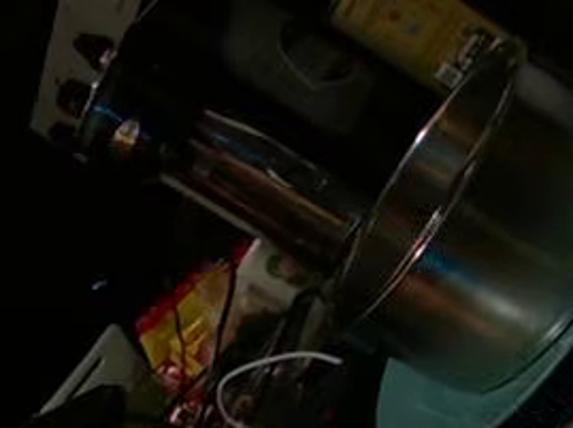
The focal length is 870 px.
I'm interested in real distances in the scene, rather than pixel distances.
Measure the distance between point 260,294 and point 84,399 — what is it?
2.688ft

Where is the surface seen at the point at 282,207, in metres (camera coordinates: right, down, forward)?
(-0.003, -0.005, 0.643)

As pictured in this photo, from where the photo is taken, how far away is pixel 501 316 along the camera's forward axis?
32.0 cm

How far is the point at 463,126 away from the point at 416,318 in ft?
0.396

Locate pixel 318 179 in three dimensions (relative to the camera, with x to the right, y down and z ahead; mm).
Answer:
(23, -25, 630)

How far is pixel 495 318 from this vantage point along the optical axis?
12.65 inches

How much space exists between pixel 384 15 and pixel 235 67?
128mm

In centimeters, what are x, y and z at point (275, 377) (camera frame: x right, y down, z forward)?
(-0.8, 11.8, 61.5)

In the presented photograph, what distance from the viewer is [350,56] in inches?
26.61

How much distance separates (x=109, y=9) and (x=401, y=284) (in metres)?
0.857

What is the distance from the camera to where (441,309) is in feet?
1.073

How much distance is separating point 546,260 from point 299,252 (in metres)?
0.369

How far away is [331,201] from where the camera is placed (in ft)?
2.072

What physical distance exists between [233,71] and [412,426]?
13.21 inches

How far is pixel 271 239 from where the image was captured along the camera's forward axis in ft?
2.215

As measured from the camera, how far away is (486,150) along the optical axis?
31.1 centimetres

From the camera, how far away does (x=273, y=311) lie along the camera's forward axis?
0.888 metres

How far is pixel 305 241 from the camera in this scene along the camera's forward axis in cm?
65.7
